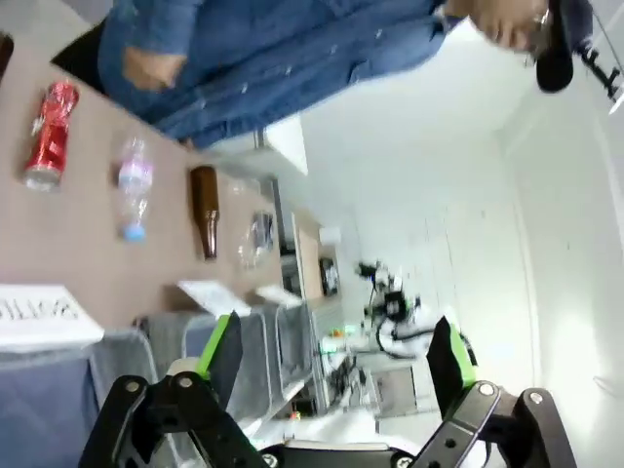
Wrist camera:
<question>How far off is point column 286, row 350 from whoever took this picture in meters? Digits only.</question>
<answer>1.03</answer>
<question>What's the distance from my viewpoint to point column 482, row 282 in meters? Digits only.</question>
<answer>3.26</answer>
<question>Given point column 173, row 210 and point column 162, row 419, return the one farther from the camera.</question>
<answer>point column 173, row 210</answer>
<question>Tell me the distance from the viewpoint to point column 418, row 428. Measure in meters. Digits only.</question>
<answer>2.84</answer>
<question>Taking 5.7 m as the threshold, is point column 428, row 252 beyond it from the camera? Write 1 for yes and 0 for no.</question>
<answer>0</answer>
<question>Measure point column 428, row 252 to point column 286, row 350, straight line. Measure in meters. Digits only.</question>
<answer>2.77</answer>
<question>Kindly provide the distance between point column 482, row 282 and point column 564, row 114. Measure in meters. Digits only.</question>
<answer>1.84</answer>
